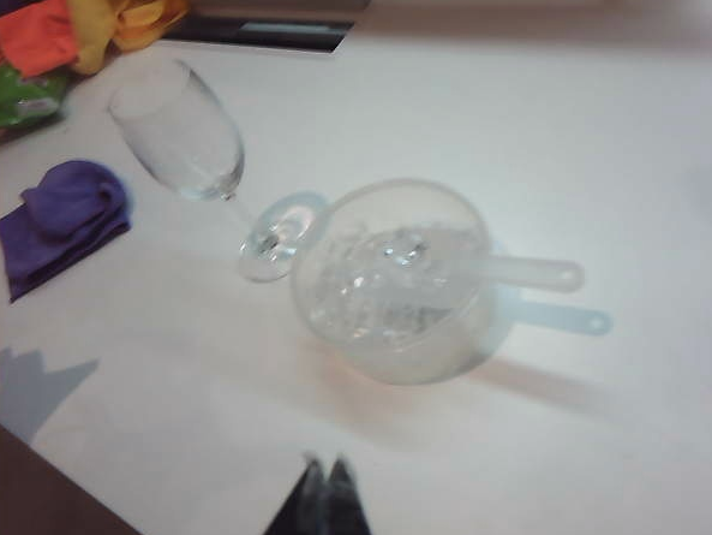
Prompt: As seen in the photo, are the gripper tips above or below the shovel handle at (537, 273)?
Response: below

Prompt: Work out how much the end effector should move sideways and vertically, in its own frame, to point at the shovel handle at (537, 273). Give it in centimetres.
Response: right by 12 and down by 14

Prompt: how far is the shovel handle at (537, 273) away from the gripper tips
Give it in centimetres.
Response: 34

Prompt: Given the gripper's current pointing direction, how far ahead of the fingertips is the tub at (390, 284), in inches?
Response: 11

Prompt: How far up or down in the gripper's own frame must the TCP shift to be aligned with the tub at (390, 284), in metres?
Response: down by 0.15

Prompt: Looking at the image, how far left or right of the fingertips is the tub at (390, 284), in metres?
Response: right by 0.01

